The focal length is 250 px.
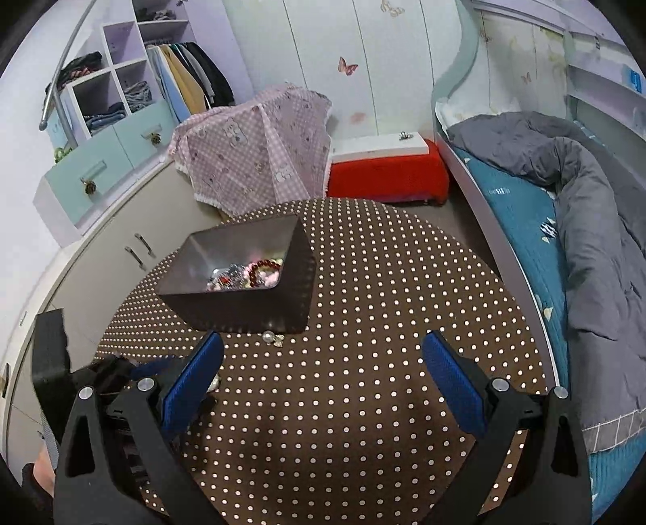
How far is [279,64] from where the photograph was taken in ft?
3.835

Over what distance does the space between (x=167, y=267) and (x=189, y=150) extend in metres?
0.828

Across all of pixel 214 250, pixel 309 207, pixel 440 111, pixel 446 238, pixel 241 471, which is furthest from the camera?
pixel 440 111

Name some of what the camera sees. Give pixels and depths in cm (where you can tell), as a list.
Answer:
- earring [273,338]: 21.8 cm
- red-covered stool [387,173]: 129.2 cm
- pink checked cloth [254,154]: 90.7 cm
- beige cabinet [108,259]: 61.2 cm
- grey duvet [586,201]
- box [242,299]: 19.1 cm

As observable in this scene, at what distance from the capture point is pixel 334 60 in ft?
3.702

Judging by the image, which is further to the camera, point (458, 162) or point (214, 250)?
point (458, 162)

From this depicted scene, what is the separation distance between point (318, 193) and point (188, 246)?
1.090 m

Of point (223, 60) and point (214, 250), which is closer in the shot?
point (214, 250)

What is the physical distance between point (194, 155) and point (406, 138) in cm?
117.0

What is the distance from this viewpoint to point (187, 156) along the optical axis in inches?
36.38

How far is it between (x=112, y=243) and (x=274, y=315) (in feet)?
2.664

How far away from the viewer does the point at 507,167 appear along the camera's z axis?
768 millimetres

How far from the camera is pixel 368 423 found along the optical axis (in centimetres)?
15.1

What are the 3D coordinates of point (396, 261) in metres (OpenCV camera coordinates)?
(0.078, -0.002, 0.254)

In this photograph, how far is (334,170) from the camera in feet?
4.356

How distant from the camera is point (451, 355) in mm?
85

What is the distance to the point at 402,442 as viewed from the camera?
0.440ft

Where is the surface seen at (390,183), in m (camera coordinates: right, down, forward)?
(0.387, -0.454, 1.331)
